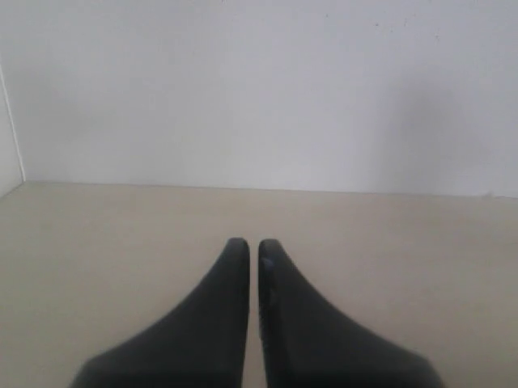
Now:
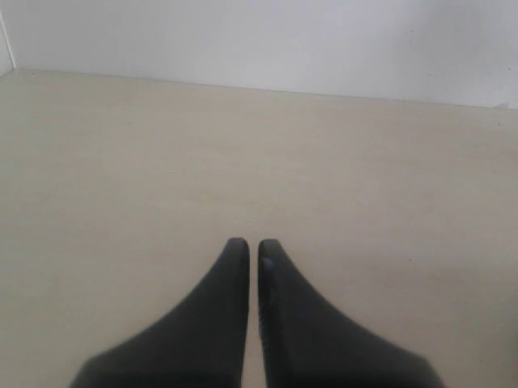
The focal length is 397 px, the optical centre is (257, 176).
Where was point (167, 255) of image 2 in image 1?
hidden
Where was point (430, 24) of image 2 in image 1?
[406, 128]
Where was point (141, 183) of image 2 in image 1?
[142, 294]
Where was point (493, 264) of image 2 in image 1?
[497, 363]
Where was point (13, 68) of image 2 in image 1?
[23, 181]
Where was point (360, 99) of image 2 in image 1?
[351, 195]
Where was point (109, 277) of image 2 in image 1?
out of view
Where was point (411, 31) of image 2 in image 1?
[390, 134]
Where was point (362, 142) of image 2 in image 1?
[356, 239]
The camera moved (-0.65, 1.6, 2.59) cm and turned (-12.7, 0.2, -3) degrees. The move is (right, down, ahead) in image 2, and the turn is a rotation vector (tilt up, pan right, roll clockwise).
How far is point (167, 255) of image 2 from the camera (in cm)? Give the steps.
In image 1: hidden, so can't triangulate
Estimated depth ≈ 35.8 cm
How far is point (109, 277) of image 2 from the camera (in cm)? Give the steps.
In image 1: out of view, so can't triangulate
Estimated depth ≈ 33.5 cm
